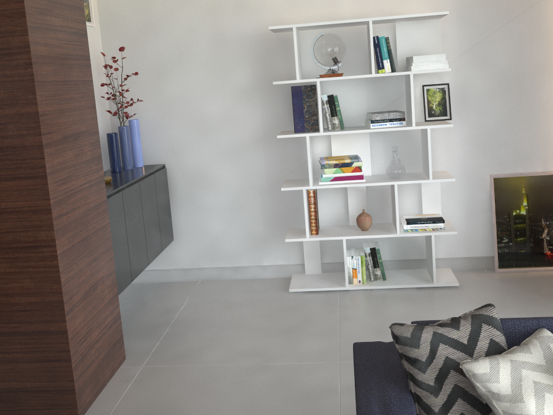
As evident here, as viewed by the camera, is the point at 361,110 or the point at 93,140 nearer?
the point at 93,140

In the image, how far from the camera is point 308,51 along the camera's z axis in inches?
148

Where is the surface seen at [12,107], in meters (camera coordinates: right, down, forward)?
(-1.12, -0.42, 2.31)

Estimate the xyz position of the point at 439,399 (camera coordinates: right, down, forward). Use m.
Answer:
(0.48, 0.56, 1.68)

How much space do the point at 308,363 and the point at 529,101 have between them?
2.32 m

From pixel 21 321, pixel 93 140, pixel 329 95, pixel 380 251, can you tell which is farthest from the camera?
pixel 380 251

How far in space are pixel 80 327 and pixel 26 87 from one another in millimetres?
1129

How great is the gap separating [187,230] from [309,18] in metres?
1.80

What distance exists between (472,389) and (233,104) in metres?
2.72

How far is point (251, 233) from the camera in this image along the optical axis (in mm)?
4136

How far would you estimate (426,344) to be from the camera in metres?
1.71

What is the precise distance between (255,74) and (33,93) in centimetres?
185

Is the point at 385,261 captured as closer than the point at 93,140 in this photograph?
No

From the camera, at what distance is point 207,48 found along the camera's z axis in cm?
384

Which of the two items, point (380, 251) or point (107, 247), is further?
point (380, 251)

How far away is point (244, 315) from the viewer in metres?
3.59

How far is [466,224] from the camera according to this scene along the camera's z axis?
394cm

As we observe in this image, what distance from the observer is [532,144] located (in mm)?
3754

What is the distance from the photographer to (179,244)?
4221mm

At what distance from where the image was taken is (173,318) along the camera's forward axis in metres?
3.63

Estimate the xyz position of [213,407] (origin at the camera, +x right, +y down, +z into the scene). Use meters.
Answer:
(-0.29, 0.91, 2.64)

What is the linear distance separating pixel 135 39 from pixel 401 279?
2.56 m

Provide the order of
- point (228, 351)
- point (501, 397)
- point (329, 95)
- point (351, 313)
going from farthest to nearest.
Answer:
point (329, 95) > point (351, 313) > point (228, 351) > point (501, 397)
